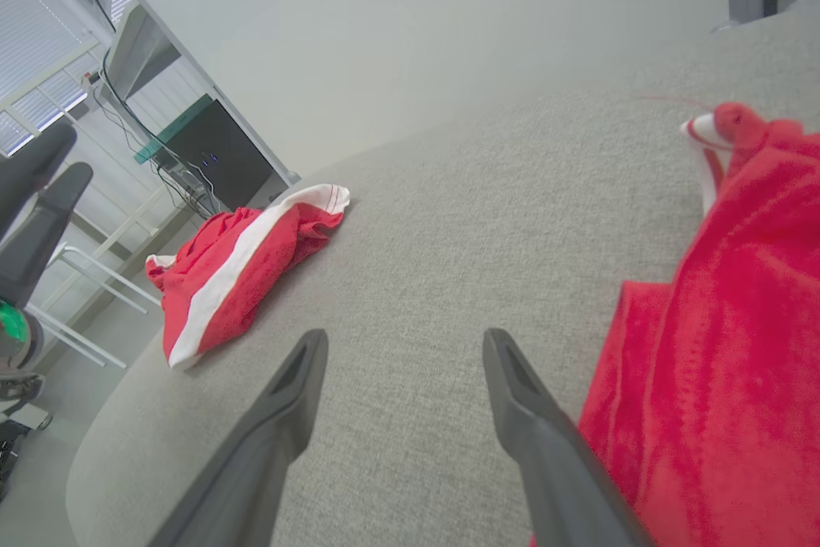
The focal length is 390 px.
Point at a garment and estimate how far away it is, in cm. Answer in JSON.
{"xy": [214, 279], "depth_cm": 29.2}
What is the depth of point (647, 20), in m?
0.50
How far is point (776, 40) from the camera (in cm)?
19.5
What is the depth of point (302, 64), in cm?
78.7
